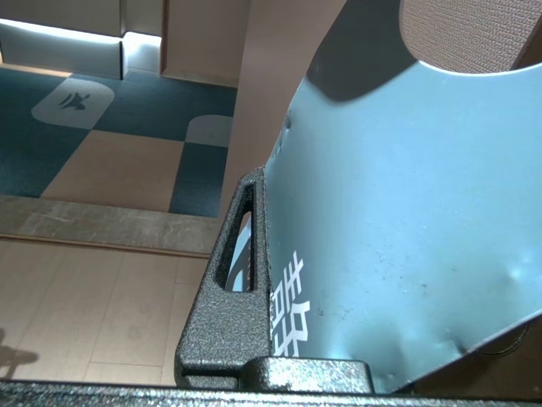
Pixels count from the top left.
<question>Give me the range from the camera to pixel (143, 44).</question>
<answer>Roughly 2.80 meters.</answer>
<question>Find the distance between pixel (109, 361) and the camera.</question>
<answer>Close to 0.97 meters.</answer>
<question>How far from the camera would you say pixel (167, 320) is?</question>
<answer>Pixel (167, 320) sits about 1.10 meters away.</answer>
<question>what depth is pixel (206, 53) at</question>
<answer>That's 2.89 meters.</answer>
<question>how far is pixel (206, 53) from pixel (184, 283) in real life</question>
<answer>Close to 2.22 meters.</answer>
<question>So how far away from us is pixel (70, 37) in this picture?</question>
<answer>Somewhere near 2.53 meters.</answer>
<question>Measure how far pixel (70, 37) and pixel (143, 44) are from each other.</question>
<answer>approx 0.52 meters</answer>
